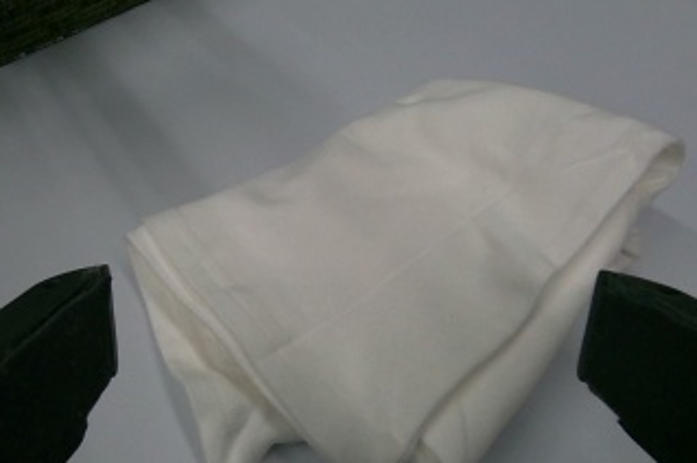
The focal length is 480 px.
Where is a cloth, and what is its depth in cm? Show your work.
Position in the image: (368, 285)
Edge pixels: (190, 405), (673, 174)
Size in pixels = √((673 - 190)² + (405 - 174)²) = 535 px
Actual size ≈ 20.3 cm
Depth = focal length · actual size / size in pixels = 480 · 20.3 / 535 = 18.2 cm
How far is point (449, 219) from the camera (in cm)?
19.7
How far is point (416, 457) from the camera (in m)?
0.151
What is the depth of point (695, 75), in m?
0.272
